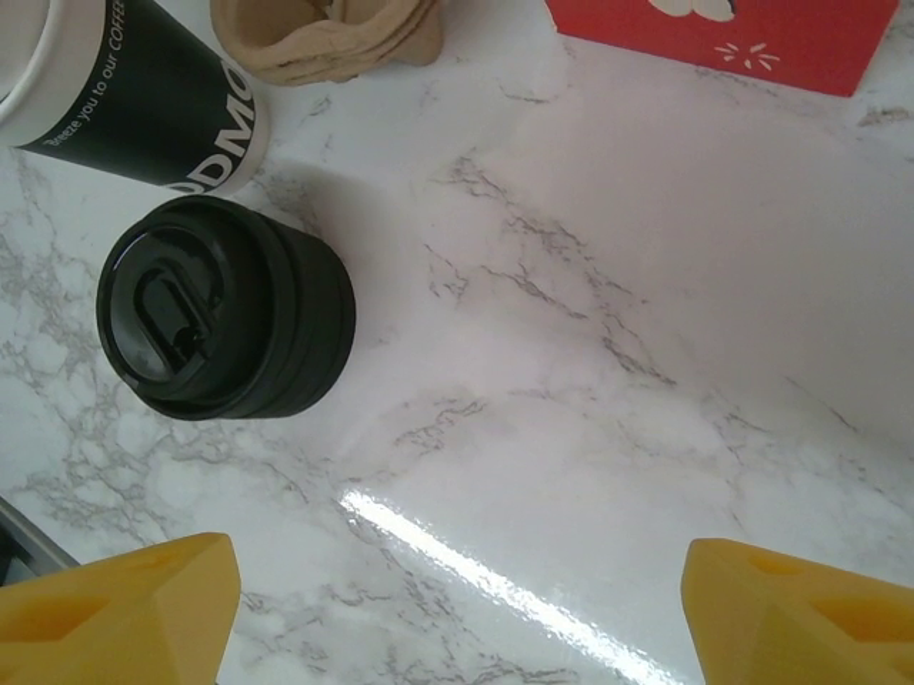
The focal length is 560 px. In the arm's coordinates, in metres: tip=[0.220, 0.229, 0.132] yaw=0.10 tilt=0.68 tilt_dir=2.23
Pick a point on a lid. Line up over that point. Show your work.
Lid: pixel (186, 293)
Where the gripper would land: (594, 488)
Offset right in the picture ≈ -0.133 m
Offset up in the picture ≈ 0.071 m
Picture right, in the arm's axes = (cos(yaw), sin(yaw)) = (cos(0.10), sin(0.10)) = (0.995, 0.100)
Picture up, in the arm's axes = (-sin(yaw), cos(yaw)) = (-0.100, 0.995)
Move = offset right × picture right + offset up × picture up = -0.133 × (0.995, 0.100) + 0.071 × (-0.100, 0.995) = (-0.139, 0.057) m
New position = tip + move = (0.220, 0.229) + (-0.139, 0.057) = (0.081, 0.286) m
Distance to move = √((-0.139)² + 0.057²) = 0.150 m
Lined up before moving (within 0.02 m)? 0.150 ≥ 0.02, so no
